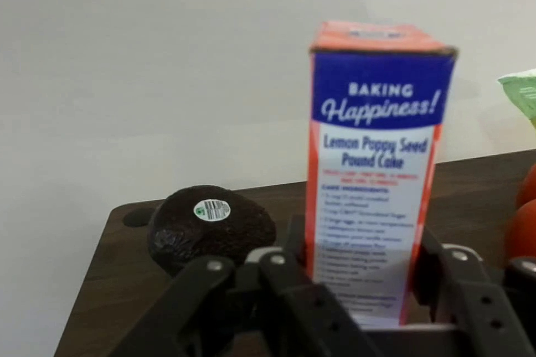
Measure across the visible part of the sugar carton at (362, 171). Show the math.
Actual span: about 3.7 cm
Endpoints: (308, 161), (430, 184)
Span in pixels = sqrt((430 - 308)^2 + (184 - 161)^2) = 124 px
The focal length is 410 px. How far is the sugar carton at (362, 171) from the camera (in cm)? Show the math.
Distance = focal length * actual span / span in pixels = 410 * 3.7 / 124 = 12.2 cm
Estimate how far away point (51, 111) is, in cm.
46.1
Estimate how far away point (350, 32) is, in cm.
11.8
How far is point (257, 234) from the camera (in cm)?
27.4
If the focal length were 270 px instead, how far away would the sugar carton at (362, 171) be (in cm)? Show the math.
Distance = focal length * actual span / span in pixels = 270 * 3.7 / 124 = 8.1 cm
